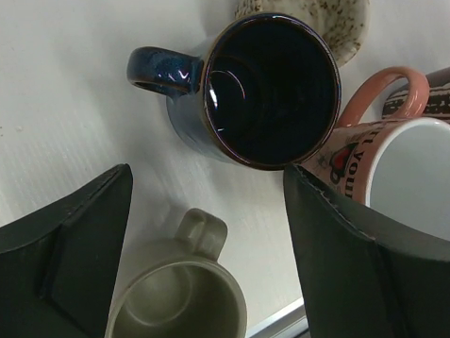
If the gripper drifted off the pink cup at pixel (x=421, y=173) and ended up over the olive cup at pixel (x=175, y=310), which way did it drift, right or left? left
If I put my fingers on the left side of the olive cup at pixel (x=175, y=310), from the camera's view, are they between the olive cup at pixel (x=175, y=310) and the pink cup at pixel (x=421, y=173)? no
